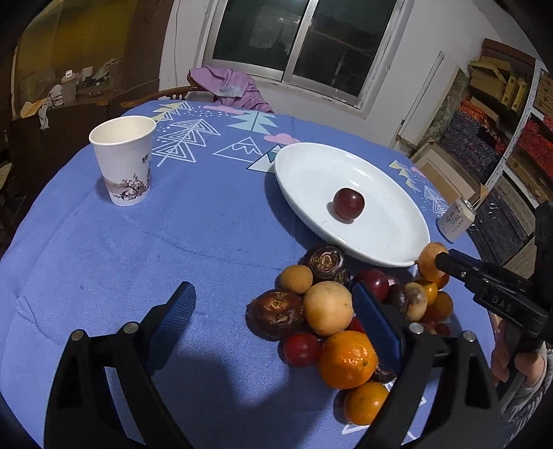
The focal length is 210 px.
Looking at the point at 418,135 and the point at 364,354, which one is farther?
the point at 418,135

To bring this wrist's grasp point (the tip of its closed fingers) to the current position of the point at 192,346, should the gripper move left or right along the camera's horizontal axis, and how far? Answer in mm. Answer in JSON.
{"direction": "left", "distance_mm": 58}

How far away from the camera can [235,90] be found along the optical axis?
32.84 inches

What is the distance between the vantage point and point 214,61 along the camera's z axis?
1.02 metres

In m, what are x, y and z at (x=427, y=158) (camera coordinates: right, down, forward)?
(1.101, -0.499, 1.169)

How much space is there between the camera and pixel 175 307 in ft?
0.28

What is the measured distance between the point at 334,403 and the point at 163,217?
236 mm

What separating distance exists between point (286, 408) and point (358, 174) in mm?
371

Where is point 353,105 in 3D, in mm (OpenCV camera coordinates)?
(565, -866, 1246)

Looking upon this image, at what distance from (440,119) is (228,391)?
1870 millimetres

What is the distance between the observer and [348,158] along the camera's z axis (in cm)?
36.3

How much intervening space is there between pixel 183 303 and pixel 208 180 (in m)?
0.19

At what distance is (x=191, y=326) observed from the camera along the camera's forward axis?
0.14 metres

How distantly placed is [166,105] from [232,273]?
465mm

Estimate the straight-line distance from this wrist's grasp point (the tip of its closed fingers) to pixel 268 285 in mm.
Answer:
55

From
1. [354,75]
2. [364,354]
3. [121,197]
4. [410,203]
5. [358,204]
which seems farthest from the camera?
[354,75]

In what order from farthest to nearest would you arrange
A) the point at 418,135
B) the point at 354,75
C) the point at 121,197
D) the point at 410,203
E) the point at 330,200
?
the point at 418,135 > the point at 354,75 > the point at 410,203 > the point at 330,200 > the point at 121,197

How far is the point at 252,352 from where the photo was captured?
139mm

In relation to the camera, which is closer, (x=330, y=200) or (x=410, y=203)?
(x=330, y=200)

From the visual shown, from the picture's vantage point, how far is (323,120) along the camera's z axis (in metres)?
1.25

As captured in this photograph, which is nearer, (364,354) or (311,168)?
(364,354)

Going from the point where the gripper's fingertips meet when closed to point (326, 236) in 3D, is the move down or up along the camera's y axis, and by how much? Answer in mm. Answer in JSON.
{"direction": "up", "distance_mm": 26}

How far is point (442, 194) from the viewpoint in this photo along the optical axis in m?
1.01

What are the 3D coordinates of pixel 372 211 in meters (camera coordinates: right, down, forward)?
(0.154, -0.026, 0.304)

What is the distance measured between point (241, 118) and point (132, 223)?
344 mm

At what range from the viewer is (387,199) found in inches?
13.45

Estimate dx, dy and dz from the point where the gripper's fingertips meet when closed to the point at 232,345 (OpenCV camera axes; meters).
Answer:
(-0.030, 0.053, 0.008)
